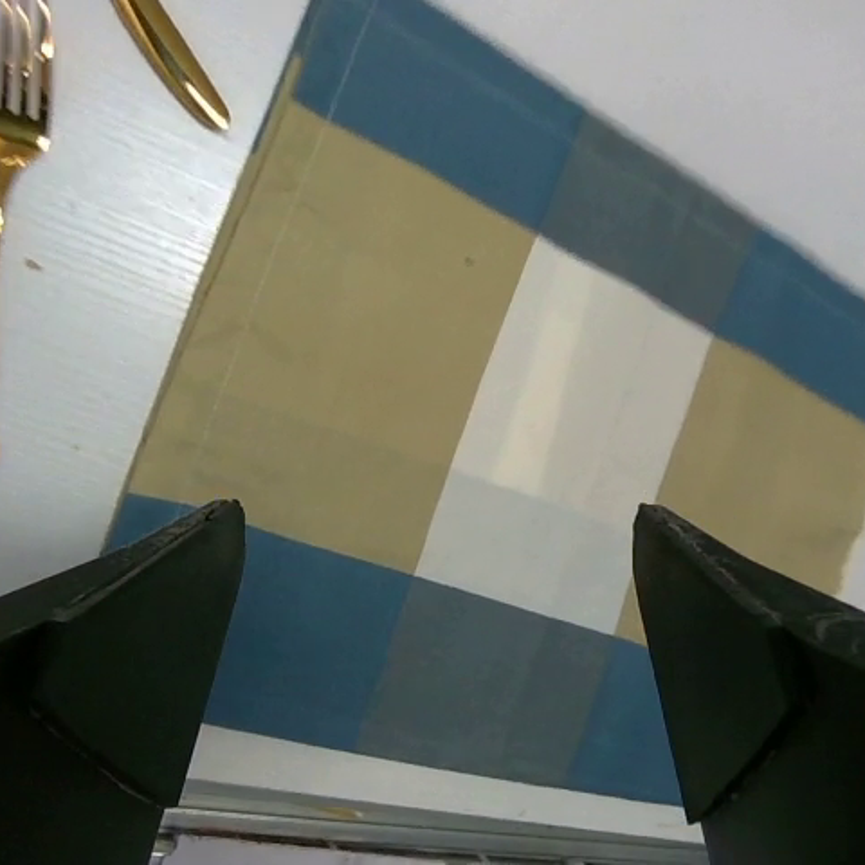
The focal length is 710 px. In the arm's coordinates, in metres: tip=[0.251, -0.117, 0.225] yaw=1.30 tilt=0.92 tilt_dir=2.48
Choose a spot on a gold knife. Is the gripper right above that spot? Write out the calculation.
Gold knife: pixel (163, 31)
Where the gripper would land: (255, 453)
Gap right in the image ≈ -0.039 m
Gap up in the image ≈ 0.188 m
Image right, in the arm's axes = (cos(yaw), sin(yaw)) = (cos(1.30), sin(1.30)) = (0.267, 0.964)
Image up, in the arm's axes = (-sin(yaw), cos(yaw)) = (-0.964, 0.267)
Move = gap right × image right + gap up × image up = -0.039 × (0.267, 0.964) + 0.188 × (-0.964, 0.267) = (-0.192, 0.013) m
Goal = tip + move = (0.251, -0.117) + (-0.192, 0.013) = (0.059, -0.104) m
Length of the move = √((-0.192)² + 0.013²) = 0.192 m
Lined up (within 0.02 m)? 0.192 ≥ 0.02, so no
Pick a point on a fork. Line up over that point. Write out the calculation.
Fork: pixel (15, 35)
Where the gripper would land: (255, 453)
Gap right in the image ≈ -0.096 m
Gap up in the image ≈ 0.176 m
Image right, in the arm's axes = (cos(yaw), sin(yaw)) = (cos(1.30), sin(1.30)) = (0.267, 0.964)
Image up, in the arm's axes = (-sin(yaw), cos(yaw)) = (-0.964, 0.267)
Move = gap right × image right + gap up × image up = -0.096 × (0.267, 0.964) + 0.176 × (-0.964, 0.267) = (-0.195, -0.046) m
Goal = tip + move = (0.251, -0.117) + (-0.195, -0.046) = (0.056, -0.163) m
Length of the move = √((-0.195)² + (-0.046)²) = 0.200 m
Lined up before the move (within 0.02 m)? 0.200 ≥ 0.02, so no
